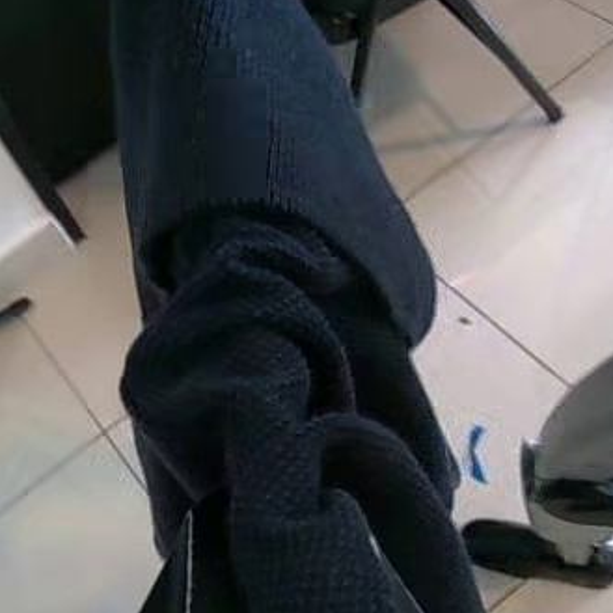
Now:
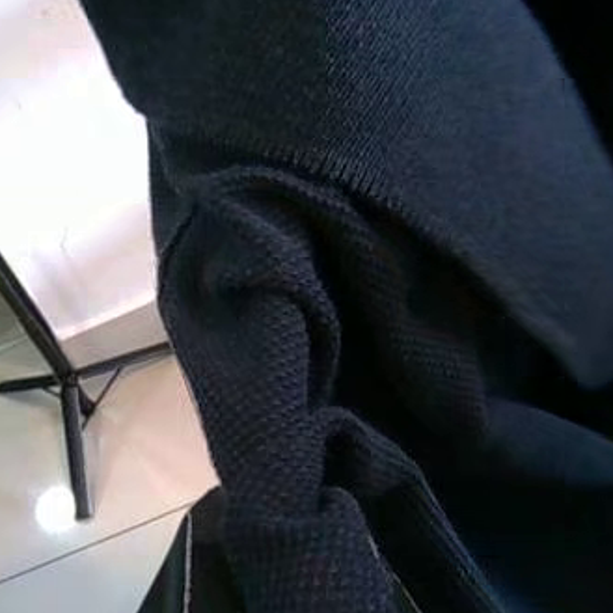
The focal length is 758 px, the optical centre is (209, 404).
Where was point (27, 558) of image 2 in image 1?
out of view
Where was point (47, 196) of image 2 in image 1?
out of view
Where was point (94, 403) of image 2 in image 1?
out of view
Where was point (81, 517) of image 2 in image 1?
out of view
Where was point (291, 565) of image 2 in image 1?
on the gripper
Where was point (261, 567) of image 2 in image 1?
on the gripper
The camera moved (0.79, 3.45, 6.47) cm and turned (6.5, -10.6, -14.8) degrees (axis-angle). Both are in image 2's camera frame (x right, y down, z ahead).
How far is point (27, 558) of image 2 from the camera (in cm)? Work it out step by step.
Match in image 1: out of view, so can't triangulate
Estimated depth ≈ 110.7 cm
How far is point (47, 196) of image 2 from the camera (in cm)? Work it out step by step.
Match in image 1: out of view, so can't triangulate
Estimated depth ≈ 105.9 cm
